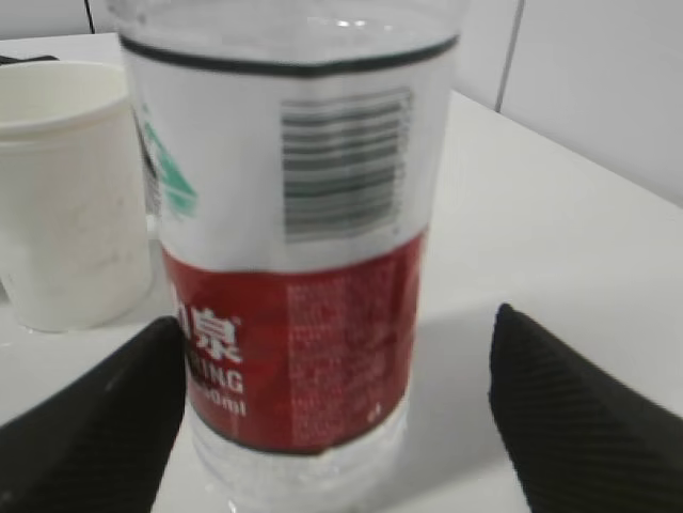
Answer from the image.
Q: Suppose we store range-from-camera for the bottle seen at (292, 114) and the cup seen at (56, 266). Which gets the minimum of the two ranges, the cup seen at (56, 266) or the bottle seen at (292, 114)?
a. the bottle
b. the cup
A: a.
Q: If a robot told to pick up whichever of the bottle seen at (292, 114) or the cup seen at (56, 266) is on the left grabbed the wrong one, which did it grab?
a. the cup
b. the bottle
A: b.
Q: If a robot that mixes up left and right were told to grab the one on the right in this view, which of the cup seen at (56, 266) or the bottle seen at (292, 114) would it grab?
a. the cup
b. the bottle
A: a.
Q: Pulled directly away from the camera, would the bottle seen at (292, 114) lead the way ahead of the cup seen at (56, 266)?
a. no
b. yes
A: a.
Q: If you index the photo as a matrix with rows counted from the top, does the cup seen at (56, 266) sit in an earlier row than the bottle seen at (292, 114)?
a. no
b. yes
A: a.
